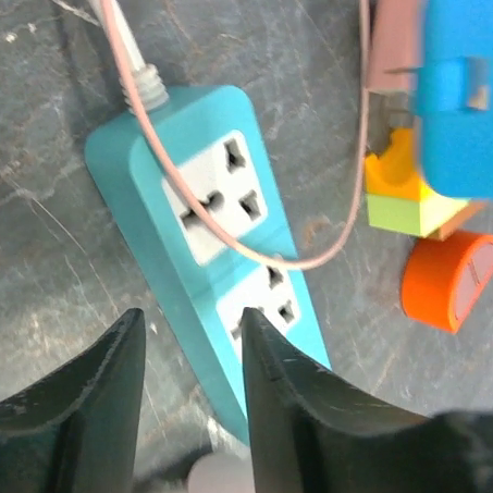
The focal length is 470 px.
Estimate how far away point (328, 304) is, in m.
0.251
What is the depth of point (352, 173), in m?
0.236
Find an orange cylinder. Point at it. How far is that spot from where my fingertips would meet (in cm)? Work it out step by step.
Where the fingertips would meet: pixel (191, 319), depth ≈ 14.9 cm
Orange cylinder: pixel (450, 279), depth ≈ 26.4 cm
Ahead = object depth - fingertip depth = 26.4 - 14.9 = 11.5 cm
Right of the fingertips ≈ 14.4 cm
Down from the fingertips ≈ -0.8 cm
Total distance = √(ahead² + right² + down²) = √(11.5² + 14.4² + (-0.8)²) = 18.4 cm
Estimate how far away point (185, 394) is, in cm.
20.6
